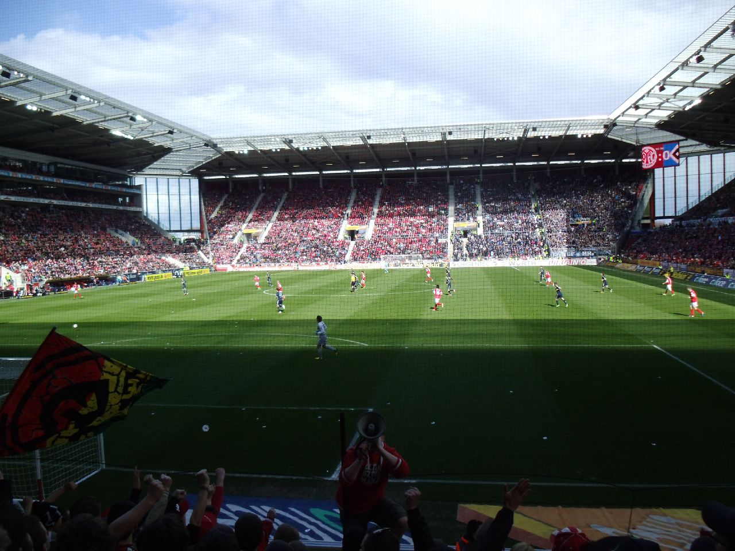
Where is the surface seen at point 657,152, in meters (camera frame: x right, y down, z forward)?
(20.93, -8.88, 35.84)

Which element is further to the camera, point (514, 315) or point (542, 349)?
point (514, 315)

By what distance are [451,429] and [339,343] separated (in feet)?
25.1

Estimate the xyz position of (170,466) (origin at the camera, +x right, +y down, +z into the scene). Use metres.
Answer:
(-3.02, 2.93, 7.61)

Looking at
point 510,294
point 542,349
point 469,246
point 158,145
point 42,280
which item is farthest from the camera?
point 469,246

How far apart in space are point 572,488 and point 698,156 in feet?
181

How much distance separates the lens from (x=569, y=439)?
8.19 meters

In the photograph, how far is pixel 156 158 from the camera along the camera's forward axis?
4941 cm

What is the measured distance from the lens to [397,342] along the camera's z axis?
51.7ft

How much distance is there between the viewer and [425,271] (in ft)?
139

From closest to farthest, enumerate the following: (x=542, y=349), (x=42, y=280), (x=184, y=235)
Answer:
(x=542, y=349) → (x=42, y=280) → (x=184, y=235)

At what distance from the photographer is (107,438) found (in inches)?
355

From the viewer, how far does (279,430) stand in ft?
29.5

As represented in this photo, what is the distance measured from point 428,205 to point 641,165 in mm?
23327

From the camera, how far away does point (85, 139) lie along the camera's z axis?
134 feet

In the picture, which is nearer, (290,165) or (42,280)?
(42,280)

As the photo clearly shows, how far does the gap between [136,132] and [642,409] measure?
1589 inches

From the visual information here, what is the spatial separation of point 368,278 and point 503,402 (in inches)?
1084

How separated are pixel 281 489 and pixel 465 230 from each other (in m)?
51.5

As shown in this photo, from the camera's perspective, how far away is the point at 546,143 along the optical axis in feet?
161

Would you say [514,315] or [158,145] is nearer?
[514,315]

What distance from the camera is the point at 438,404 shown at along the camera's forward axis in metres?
10.1

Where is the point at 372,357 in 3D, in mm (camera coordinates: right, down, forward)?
(154, 2311, 14039)
